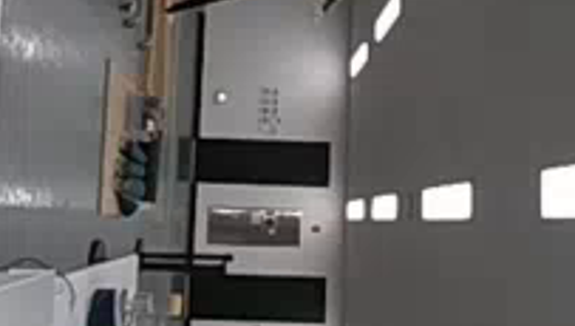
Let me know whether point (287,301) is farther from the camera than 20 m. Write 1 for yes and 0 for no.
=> 0
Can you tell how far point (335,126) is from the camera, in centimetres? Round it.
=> Roughly 859 cm.
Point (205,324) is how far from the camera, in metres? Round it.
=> 7.64 m, roughly.
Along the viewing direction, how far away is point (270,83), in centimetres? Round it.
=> Depth: 815 cm.
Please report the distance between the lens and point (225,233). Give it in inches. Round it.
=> Looks like 306 in.
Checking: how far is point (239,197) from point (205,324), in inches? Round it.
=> Roughly 65 in in a straight line.
